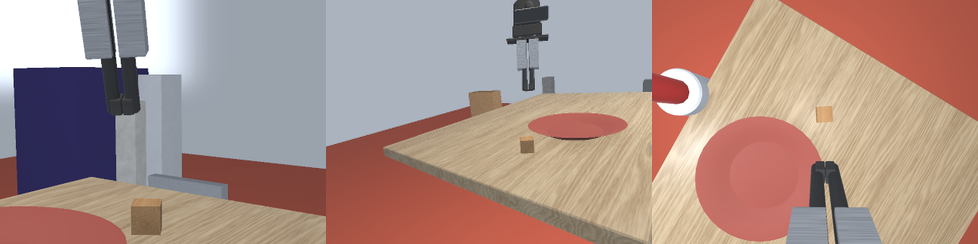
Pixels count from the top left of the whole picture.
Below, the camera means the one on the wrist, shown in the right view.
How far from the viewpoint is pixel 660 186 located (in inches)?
10.43

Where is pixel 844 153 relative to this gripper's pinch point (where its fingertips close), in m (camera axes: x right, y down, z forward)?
(0.053, 0.018, 0.134)

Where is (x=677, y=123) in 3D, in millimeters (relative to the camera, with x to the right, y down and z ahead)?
(-1127, 15, 1046)

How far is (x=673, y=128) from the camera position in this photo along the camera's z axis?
104.6cm

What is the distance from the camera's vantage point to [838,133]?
0.897ft

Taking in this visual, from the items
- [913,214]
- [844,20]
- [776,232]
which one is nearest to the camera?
[776,232]

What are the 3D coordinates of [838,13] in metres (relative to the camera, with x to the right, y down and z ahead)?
(0.193, -0.904, 1.060)

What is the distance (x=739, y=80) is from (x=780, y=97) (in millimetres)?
89

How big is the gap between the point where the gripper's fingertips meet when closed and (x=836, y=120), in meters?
0.15

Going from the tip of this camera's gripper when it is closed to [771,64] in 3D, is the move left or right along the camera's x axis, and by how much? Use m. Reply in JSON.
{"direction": "left", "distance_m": 0.102}

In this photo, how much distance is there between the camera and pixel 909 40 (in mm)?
1087

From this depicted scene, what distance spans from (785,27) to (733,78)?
15.1cm

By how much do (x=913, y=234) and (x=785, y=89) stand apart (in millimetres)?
431

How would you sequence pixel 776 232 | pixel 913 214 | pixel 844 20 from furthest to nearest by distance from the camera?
1. pixel 844 20
2. pixel 913 214
3. pixel 776 232

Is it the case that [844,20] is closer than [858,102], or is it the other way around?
[858,102]

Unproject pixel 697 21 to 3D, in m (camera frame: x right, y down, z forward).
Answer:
(-0.949, -0.813, 1.025)

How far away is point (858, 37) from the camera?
1.07 metres

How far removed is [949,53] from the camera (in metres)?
1.10

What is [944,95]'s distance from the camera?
1112mm

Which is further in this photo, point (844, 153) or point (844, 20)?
point (844, 20)

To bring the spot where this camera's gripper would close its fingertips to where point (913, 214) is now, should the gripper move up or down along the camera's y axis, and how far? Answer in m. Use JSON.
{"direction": "down", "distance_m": 0.157}

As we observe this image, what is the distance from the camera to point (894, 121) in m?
0.28

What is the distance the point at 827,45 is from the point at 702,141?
1.075ft

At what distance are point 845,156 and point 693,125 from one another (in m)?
0.32

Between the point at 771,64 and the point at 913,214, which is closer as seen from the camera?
the point at 771,64

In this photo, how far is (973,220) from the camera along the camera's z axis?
1159 mm

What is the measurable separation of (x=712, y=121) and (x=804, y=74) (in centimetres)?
21.6
